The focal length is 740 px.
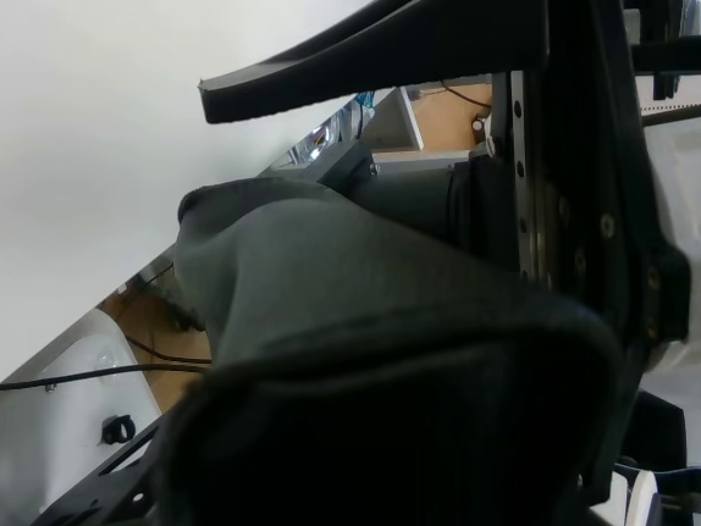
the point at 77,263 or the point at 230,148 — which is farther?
the point at 230,148

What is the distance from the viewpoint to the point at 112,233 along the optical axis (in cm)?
41.0

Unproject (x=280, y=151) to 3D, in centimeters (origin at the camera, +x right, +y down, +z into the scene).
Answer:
(-5.2, -8.3, 55.6)

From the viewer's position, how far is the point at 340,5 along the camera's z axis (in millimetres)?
631

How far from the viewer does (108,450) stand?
58.3 centimetres

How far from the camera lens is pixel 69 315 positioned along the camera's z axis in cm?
38.5

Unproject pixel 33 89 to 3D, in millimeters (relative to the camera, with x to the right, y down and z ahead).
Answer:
(-153, -84, 363)

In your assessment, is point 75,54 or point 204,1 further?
point 204,1

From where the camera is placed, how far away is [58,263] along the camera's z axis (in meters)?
0.38

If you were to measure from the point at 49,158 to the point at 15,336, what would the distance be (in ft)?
0.29

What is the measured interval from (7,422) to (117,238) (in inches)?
7.19

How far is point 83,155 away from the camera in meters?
0.39

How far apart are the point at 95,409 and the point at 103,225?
222mm

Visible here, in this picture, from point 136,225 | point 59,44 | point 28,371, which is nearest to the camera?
point 59,44

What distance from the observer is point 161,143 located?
0.44 meters

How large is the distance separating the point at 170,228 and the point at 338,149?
6.14 inches

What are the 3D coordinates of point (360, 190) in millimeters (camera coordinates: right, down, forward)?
(7, -51, 527)

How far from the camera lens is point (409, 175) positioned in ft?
1.73

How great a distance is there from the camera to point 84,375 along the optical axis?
537 millimetres

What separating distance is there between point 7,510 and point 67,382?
9.3cm

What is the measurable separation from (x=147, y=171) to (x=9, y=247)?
0.10 meters

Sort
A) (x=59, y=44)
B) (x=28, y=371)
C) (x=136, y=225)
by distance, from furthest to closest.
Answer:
1. (x=28, y=371)
2. (x=136, y=225)
3. (x=59, y=44)

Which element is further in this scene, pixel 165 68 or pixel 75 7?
pixel 165 68
